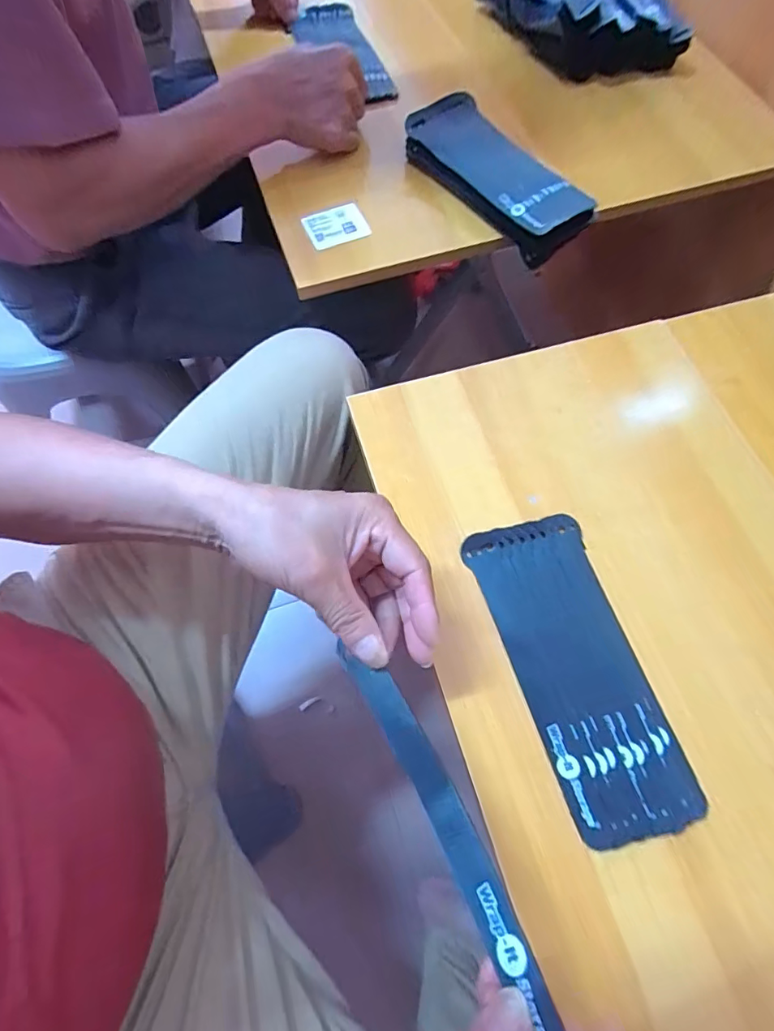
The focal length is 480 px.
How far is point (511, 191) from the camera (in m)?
0.468
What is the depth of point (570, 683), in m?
0.314
